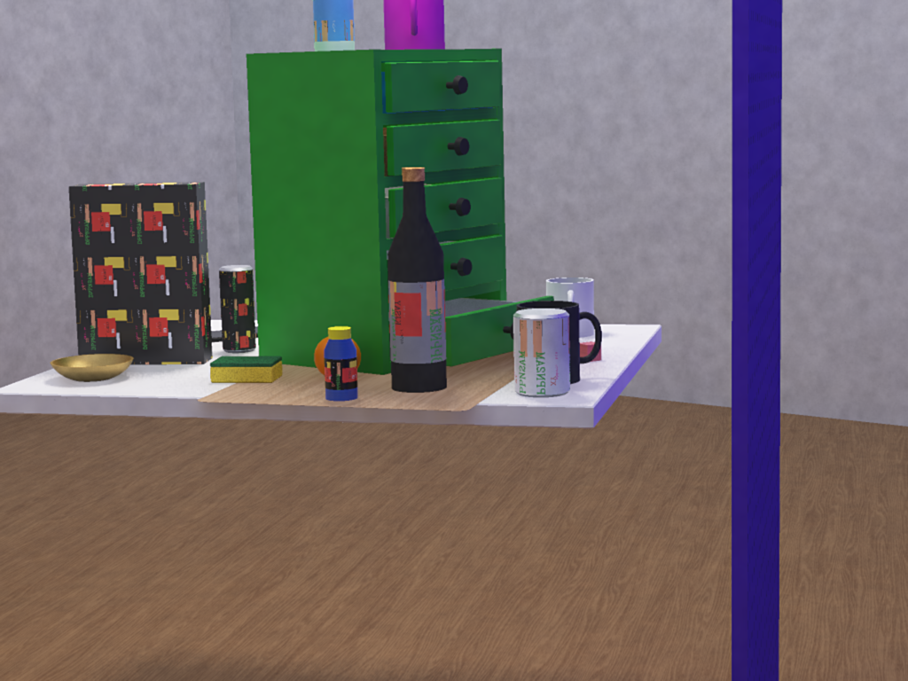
the can @ (542, 353) camera distance:
2.28 metres
point (610, 254) vs the box @ (142, 271) depth delta:
3.09 metres
true distance the sponge @ (246, 369) to the can @ (542, 353):
0.44 metres
depth of the sponge @ (246, 369):
2.45 metres
